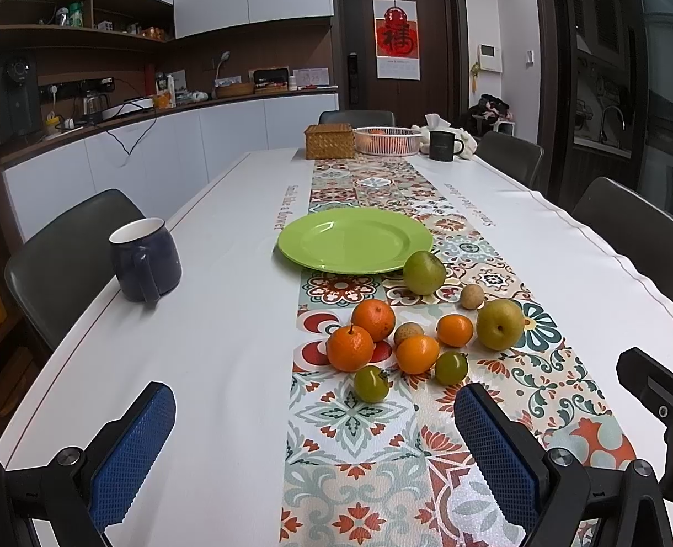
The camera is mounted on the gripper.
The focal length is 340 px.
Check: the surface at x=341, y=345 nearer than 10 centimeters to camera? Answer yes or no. No.
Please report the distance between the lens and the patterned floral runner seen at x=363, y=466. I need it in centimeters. Roughly 20.5 centimeters.
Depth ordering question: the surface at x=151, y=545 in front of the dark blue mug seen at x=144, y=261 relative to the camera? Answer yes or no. Yes.
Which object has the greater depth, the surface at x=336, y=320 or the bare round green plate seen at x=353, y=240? The bare round green plate seen at x=353, y=240.
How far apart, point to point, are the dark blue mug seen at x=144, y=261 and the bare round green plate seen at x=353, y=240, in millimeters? Roughly 292 millimeters.
